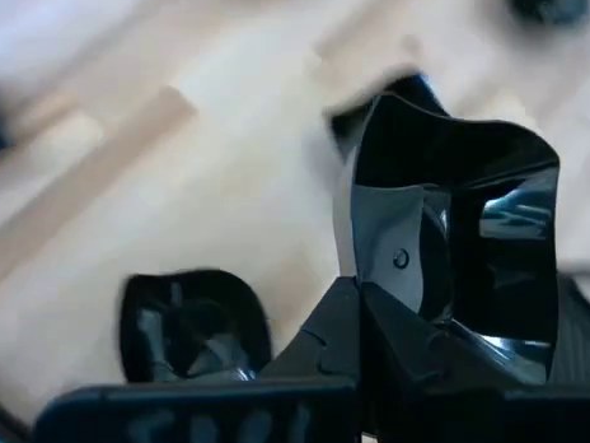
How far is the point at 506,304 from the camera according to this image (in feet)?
0.442

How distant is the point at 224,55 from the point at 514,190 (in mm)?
224

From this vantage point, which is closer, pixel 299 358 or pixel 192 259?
pixel 299 358

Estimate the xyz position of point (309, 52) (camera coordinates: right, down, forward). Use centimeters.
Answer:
(1.1, -12.4, 30.3)

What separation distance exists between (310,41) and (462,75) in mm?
127

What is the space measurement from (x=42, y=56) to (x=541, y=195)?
0.291 meters

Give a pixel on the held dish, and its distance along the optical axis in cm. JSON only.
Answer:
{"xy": [455, 236], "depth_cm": 14.1}

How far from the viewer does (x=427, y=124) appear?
132mm

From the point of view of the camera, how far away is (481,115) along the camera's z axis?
32.7cm

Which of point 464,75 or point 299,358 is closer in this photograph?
point 299,358

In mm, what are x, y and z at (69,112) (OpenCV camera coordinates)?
(-141, -68, 268)

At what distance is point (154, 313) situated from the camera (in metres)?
0.247

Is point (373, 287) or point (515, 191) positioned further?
point (515, 191)

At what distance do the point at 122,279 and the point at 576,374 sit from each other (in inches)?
14.03

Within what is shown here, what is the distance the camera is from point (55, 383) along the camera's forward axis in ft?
0.827

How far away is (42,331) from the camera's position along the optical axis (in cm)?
25.4

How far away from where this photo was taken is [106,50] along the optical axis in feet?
0.905

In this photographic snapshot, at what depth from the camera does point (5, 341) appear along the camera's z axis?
0.819ft
